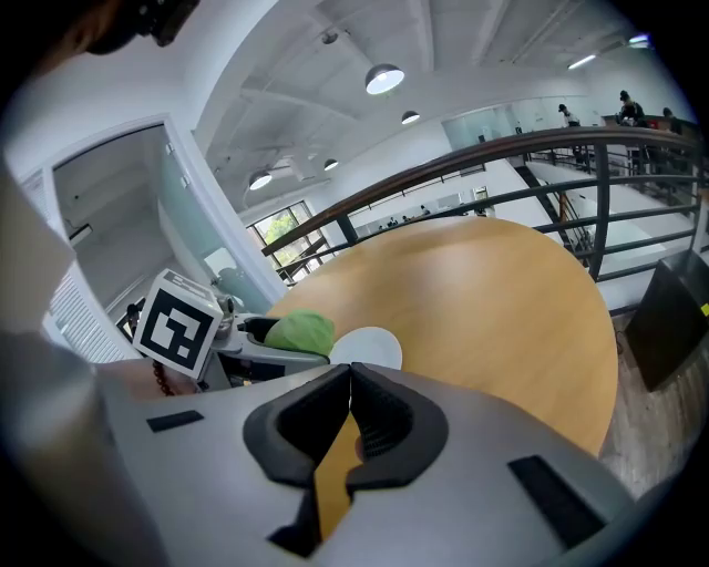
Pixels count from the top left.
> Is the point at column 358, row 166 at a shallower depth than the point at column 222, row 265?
No.
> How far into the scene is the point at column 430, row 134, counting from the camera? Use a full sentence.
The estimated depth of the point at column 430, row 134 from the camera is 13.6 ft.
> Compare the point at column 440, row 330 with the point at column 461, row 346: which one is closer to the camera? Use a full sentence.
In the comparison between the point at column 440, row 330 and the point at column 461, row 346, the closer to the camera is the point at column 461, row 346.
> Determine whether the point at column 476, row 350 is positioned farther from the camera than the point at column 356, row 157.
No.
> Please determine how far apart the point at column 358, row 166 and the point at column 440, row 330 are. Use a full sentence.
The segment joining the point at column 358, row 166 and the point at column 440, row 330 has a length of 22.2 ft.
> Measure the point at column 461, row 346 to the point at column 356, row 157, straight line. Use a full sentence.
A string stretched from the point at column 461, row 346 to the point at column 356, row 157 would measure 22.5 ft.
